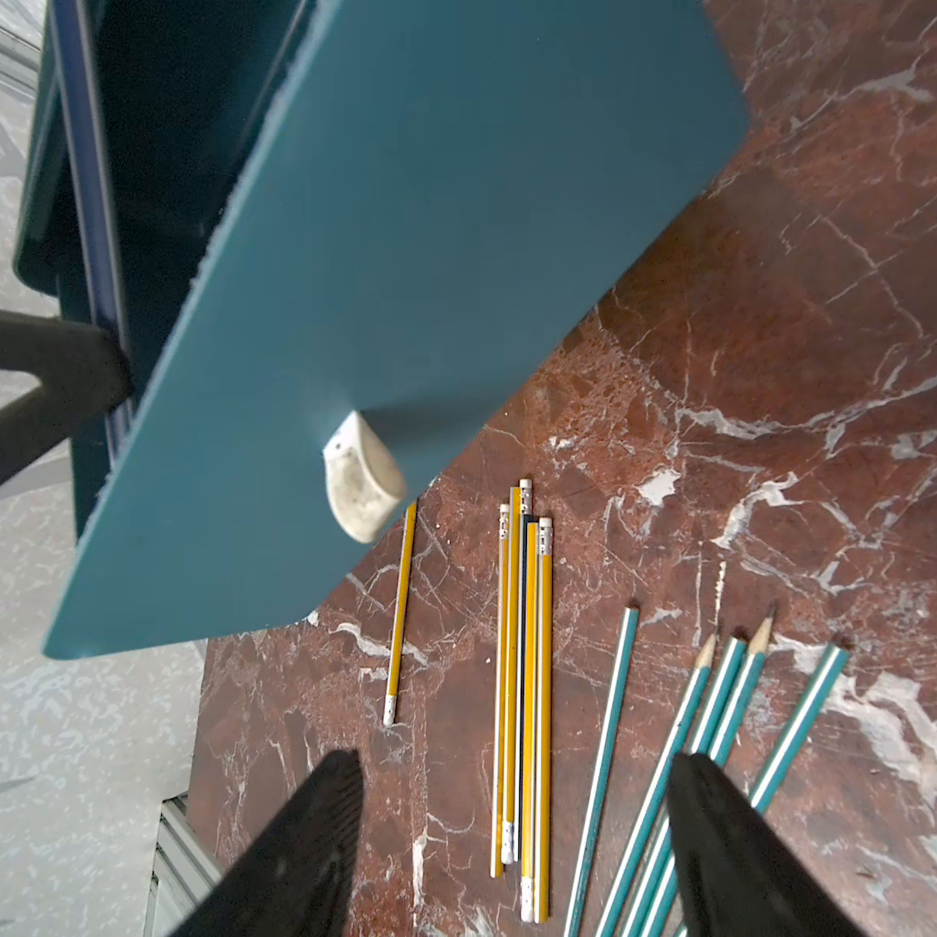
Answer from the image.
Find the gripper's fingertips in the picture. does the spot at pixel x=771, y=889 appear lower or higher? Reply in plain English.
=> In the picture, the spot at pixel x=771, y=889 appears lower than the gripper's fingertips.
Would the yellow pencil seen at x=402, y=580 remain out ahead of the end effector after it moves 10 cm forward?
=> Yes
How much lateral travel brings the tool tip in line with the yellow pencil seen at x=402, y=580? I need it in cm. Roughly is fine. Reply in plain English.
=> Lining my fingers up with the yellow pencil seen at x=402, y=580 takes a sideways move of 8 cm to the left.
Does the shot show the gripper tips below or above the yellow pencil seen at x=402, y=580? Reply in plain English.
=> The gripper tips appear below the yellow pencil seen at x=402, y=580 in the shot.
